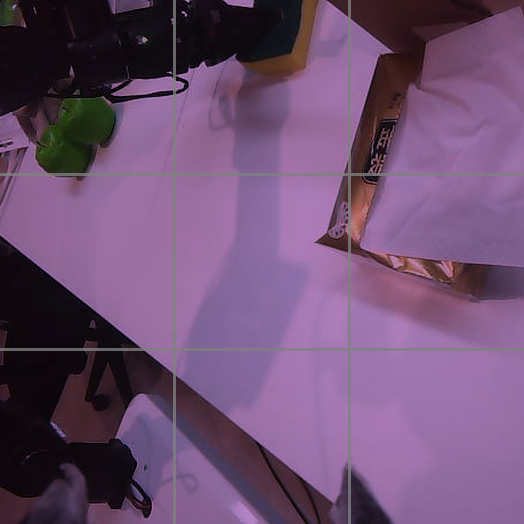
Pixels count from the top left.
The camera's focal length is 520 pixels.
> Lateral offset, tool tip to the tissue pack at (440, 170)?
For the tissue pack at (440, 170): 102 millimetres to the right.
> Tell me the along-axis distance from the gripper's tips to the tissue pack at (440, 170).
Around 216 millimetres to go.
